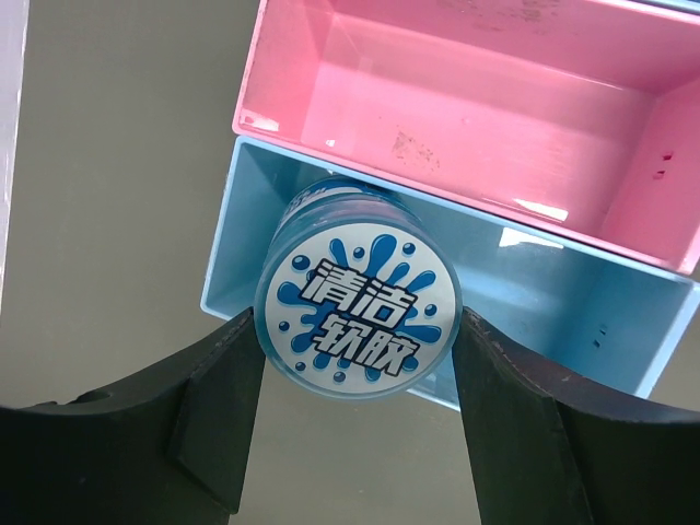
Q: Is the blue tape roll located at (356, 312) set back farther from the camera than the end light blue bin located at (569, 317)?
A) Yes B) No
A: B) No
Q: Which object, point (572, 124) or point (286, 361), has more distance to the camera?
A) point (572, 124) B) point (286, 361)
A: A) point (572, 124)
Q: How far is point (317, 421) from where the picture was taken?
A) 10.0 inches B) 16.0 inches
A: A) 10.0 inches
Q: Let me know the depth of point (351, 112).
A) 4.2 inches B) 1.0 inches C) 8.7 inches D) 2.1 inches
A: C) 8.7 inches
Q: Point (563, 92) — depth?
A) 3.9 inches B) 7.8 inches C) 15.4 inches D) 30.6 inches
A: B) 7.8 inches
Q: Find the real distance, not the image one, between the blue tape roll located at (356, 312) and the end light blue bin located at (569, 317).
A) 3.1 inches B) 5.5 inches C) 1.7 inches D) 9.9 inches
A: B) 5.5 inches
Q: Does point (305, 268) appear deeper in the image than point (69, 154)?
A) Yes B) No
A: B) No
